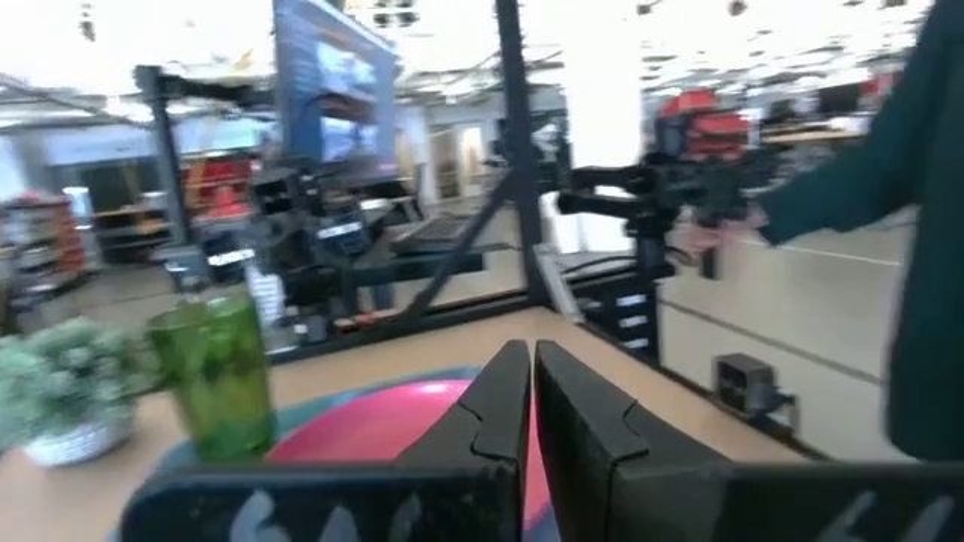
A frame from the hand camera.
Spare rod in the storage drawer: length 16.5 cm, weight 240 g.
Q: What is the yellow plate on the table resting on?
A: The plate is pink, not yellow.
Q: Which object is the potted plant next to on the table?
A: The potted plant is next to the green cup.
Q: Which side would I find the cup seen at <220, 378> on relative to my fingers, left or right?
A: Hmm, left.
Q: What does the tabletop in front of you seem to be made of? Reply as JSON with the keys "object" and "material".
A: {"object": "tabletop", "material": "wood"}
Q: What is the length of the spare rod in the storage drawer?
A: The spare rod in the storage drawer is 16.5 cm long.
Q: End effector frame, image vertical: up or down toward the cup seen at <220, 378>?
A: Shift down.
